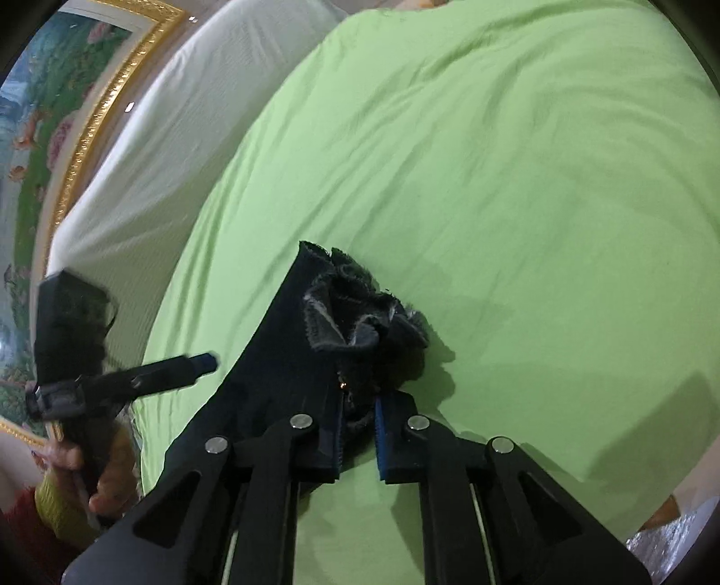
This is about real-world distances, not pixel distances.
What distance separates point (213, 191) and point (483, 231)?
56.1 cm

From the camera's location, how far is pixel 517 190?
0.12 m

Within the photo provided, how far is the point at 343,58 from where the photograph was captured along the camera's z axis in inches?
13.31

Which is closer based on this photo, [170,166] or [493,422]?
[493,422]

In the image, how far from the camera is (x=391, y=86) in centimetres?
23.1

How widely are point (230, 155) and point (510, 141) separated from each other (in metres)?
0.56

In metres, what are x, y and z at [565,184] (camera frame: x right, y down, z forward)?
(0.109, -0.059, 0.105)

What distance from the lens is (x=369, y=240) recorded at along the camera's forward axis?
0.19m

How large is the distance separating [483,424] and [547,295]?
0.219 feet

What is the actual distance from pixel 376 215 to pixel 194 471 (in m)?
0.18

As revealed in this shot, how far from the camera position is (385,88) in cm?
23.7

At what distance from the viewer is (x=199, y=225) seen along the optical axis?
1.650ft

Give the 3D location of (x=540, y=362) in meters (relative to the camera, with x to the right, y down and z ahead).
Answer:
(0.082, 0.029, 0.101)

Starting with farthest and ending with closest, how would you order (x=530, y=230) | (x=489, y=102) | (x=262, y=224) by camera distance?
1. (x=262, y=224)
2. (x=489, y=102)
3. (x=530, y=230)

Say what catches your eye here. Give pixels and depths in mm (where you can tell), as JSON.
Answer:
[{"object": "dark denim pants", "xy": [288, 387]}, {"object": "green bedsheet", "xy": [518, 158], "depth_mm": 126}]

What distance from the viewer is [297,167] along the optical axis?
301mm

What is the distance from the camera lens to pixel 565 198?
4.13 inches

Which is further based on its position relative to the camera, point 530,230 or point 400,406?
point 530,230
